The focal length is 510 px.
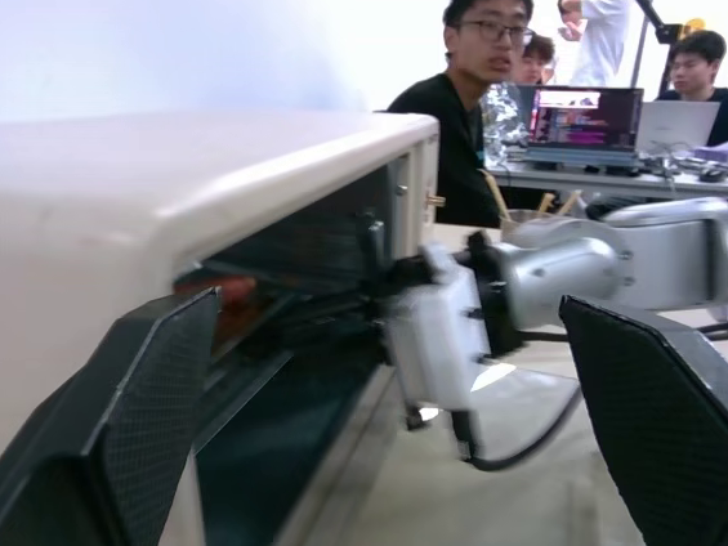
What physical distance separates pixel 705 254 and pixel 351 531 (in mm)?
240

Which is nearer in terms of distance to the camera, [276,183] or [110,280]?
[110,280]

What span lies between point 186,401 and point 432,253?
17.3 cm

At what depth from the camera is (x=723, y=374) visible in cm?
6.8

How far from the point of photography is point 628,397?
0.080 metres

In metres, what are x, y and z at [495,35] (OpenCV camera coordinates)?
(0.250, -0.454, 0.969)

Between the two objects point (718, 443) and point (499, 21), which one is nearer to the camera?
point (718, 443)

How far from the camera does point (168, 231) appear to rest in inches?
4.37

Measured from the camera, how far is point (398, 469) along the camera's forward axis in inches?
12.24

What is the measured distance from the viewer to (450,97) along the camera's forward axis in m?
1.022

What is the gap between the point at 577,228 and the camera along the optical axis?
0.272 m

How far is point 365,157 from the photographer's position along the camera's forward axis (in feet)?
0.750

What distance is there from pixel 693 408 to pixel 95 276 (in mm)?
108

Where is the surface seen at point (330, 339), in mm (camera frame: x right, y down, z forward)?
(-17, 33, 249)

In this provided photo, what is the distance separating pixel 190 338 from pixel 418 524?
23.3cm

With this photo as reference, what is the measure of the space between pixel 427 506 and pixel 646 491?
0.769 ft

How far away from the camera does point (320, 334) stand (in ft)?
0.818

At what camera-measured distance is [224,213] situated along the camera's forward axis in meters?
0.133

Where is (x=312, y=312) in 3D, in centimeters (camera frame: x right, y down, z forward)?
(-2.6, 1.9, 25.1)

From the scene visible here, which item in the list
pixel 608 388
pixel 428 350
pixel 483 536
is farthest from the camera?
pixel 483 536

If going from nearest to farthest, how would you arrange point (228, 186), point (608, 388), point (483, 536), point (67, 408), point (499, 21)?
point (67, 408), point (608, 388), point (228, 186), point (483, 536), point (499, 21)

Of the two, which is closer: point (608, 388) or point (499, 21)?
point (608, 388)

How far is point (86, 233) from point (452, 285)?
14.0cm
